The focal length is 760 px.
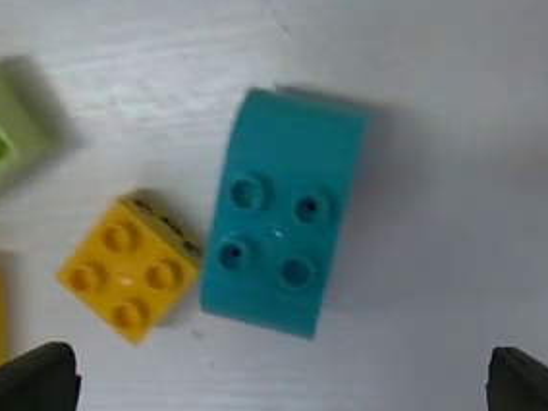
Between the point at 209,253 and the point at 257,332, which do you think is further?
the point at 257,332

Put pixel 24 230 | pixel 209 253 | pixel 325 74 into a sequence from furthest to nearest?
pixel 24 230, pixel 325 74, pixel 209 253

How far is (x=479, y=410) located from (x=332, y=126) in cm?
10.0

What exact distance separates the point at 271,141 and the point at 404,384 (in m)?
0.09

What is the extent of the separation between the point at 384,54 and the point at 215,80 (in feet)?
0.16

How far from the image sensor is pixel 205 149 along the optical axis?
225 millimetres

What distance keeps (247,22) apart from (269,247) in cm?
6.8

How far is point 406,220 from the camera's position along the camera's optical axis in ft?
0.71

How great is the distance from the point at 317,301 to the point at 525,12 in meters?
0.10

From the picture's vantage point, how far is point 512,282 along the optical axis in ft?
0.71

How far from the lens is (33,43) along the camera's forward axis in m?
0.23

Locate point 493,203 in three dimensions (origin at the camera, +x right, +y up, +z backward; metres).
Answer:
(0.062, 0.000, -0.212)

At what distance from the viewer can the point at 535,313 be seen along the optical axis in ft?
0.71

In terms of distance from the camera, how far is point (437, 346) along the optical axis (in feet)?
0.73

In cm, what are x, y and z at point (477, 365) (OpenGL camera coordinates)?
(6.1, -4.8, -22.1)

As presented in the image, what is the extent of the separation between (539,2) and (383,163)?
0.06 meters

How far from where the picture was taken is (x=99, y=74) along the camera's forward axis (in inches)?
8.92

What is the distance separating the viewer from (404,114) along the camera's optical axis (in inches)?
8.37

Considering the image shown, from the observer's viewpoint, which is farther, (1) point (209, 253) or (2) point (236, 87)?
(2) point (236, 87)

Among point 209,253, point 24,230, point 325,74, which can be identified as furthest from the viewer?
point 24,230

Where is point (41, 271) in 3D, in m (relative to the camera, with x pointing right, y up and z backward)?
(-0.073, -0.021, -0.241)

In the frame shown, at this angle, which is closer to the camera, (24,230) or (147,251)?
(147,251)

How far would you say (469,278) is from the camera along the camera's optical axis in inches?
8.55
